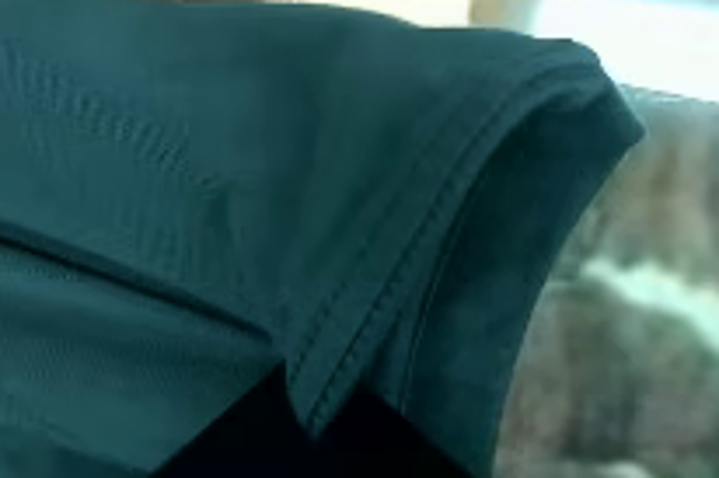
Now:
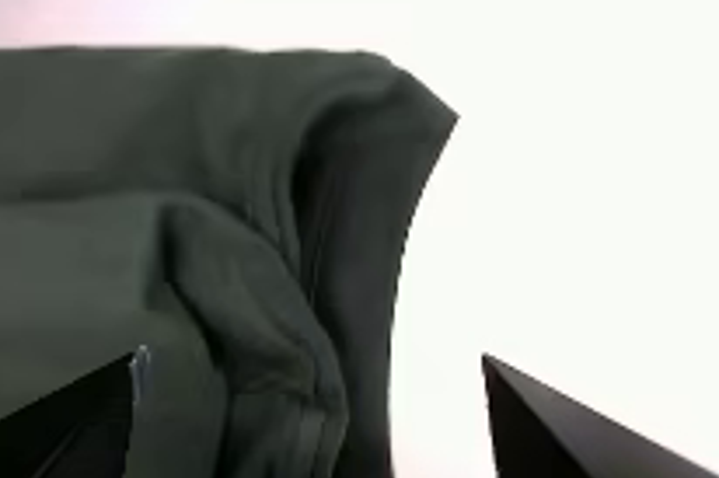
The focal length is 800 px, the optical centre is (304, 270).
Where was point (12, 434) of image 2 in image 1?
on the gripper
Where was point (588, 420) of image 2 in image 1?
on the gripper
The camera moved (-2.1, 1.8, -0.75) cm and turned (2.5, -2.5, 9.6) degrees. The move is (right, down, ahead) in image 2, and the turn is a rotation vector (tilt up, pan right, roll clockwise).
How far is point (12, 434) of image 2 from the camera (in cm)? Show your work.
In image 1: it moves with the camera, so can't triangulate
Estimated depth ≈ 14.9 cm
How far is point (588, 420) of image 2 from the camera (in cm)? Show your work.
In image 1: it moves with the camera, so can't triangulate
Estimated depth ≈ 15.9 cm
